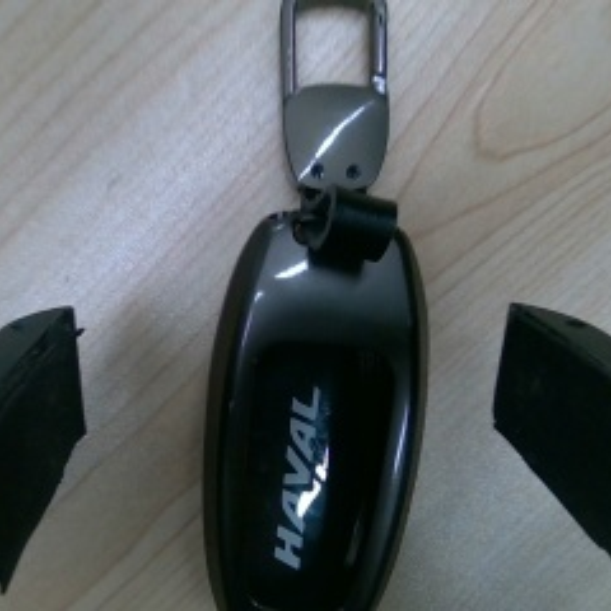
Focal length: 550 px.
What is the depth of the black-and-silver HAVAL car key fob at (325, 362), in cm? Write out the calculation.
Real span: about 3.9 cm
Endpoints: (215, 357), (424, 368)
Span in pixels = sqrt((424 - 215)^2 + (368 - 357)^2) = 209 px
Depth = focal length * real span / span in pixels = 550 * 3.9 / 209 = 10.3 cm
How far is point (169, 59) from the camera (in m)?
0.116
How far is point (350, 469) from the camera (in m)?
0.108
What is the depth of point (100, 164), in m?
0.118
